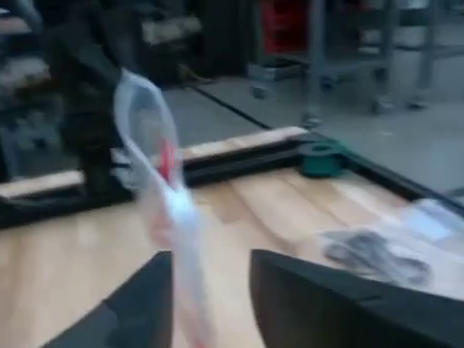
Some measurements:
the green spool seen at (x=323, y=157) - width: 0.06 m
distance from camera to the green spool seen at (x=323, y=157): 0.59 m
